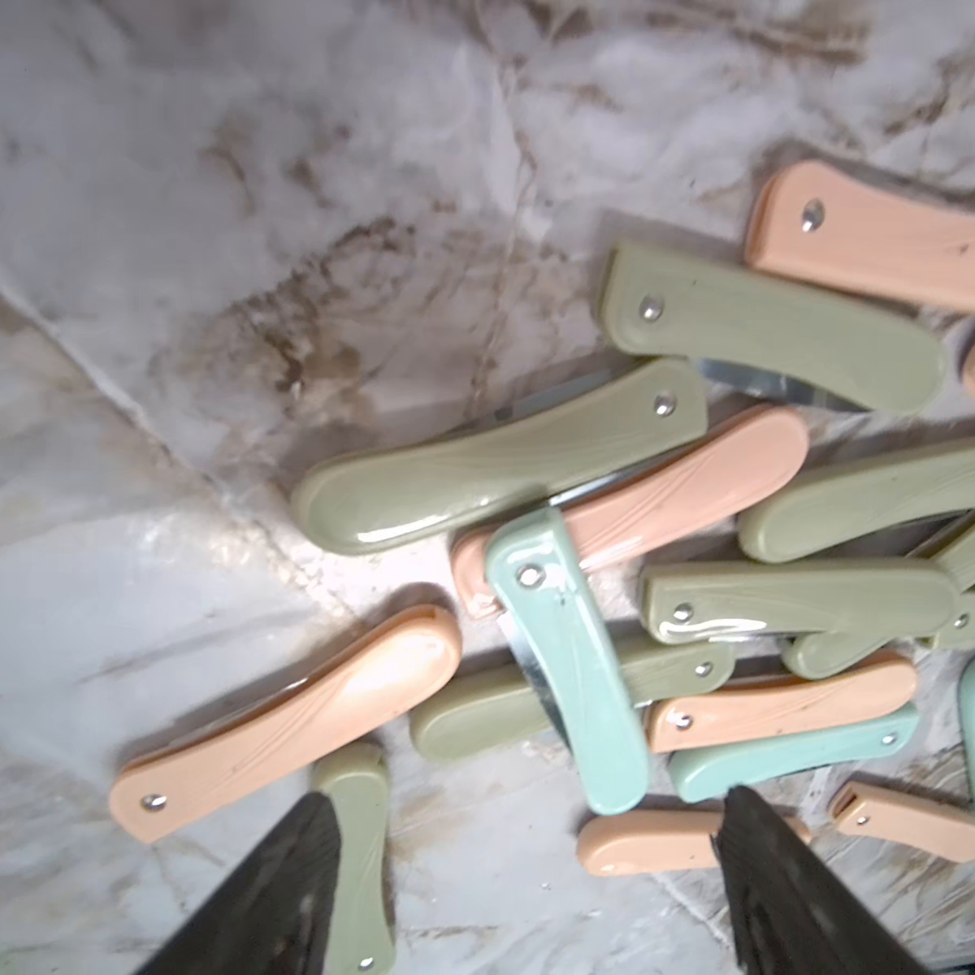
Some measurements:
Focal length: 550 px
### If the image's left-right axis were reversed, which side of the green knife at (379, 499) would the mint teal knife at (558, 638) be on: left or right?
left

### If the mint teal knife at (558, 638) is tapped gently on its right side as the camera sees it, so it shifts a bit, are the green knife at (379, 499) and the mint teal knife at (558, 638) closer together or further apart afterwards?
closer together

